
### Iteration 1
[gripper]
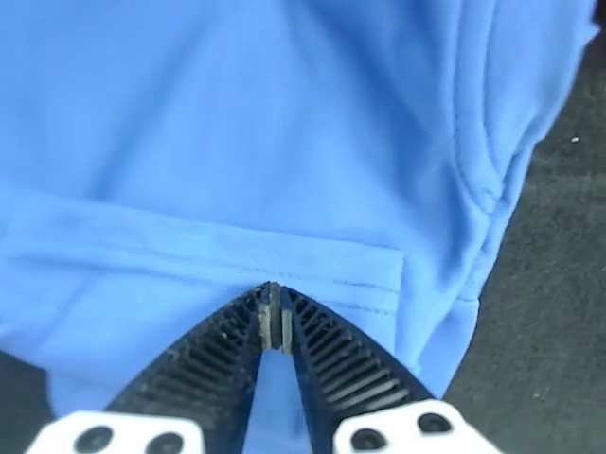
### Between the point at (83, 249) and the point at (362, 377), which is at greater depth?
I think the point at (83, 249).


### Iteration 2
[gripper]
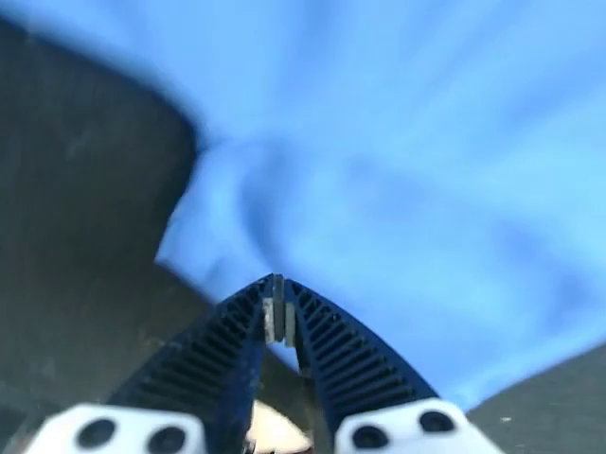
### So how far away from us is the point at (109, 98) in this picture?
Depth: 5 inches.

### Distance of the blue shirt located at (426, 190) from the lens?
Its depth is about 5 inches.

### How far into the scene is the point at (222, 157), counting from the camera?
5 inches from the camera.

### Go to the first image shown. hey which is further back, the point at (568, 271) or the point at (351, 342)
The point at (568, 271) is more distant.

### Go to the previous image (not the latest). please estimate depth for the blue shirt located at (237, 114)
The blue shirt located at (237, 114) sits about 5 inches away.

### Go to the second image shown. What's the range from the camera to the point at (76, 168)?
Estimated at 5 inches.

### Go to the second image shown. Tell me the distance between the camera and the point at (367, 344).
The camera is 4 inches from the point at (367, 344).

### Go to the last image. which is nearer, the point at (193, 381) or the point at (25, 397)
Looks like the point at (193, 381).

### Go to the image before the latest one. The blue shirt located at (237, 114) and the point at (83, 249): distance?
Straight line: 2 inches.

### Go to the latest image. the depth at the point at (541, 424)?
The camera is 7 inches from the point at (541, 424).

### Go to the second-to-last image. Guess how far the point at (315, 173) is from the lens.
Its depth is about 5 inches.

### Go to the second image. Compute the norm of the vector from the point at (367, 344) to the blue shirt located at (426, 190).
Close to 2 inches.

